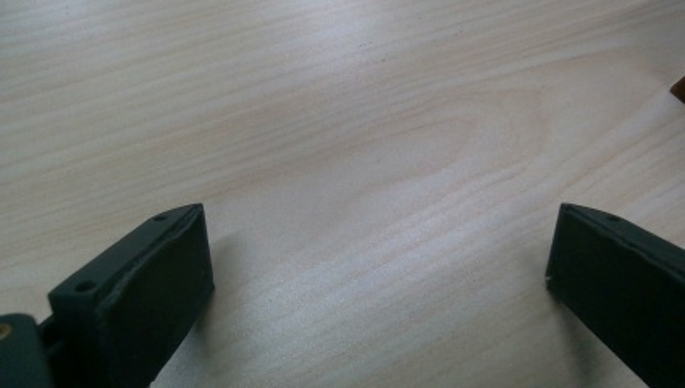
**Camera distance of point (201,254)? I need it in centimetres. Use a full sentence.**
In this image, the depth of point (201,254) is roughly 8.1 centimetres.

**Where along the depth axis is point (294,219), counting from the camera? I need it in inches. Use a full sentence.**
The estimated depth of point (294,219) from the camera is 4.2 inches.

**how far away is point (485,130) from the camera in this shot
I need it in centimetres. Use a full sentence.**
Along the camera's viewing axis, point (485,130) is 12.2 centimetres out.

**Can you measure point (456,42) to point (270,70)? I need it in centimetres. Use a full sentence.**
In the real scene, point (456,42) and point (270,70) are separated by 7.5 centimetres, point to point.

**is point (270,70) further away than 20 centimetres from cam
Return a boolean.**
false

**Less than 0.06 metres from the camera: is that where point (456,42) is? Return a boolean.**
false

